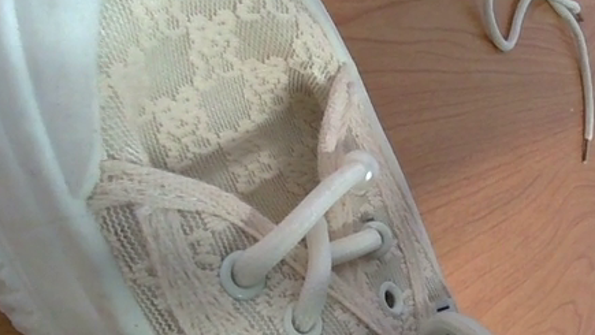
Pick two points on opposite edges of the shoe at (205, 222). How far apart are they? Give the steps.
Actual size: about 8.9 cm
Opposite edges: (18, 327), (379, 126)
Apparent size = sqrt((379 - 18)^2 + (327 - 126)^2) = 413 px
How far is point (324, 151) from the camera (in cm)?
12.0
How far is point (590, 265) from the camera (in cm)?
34.8
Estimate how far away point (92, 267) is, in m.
0.084
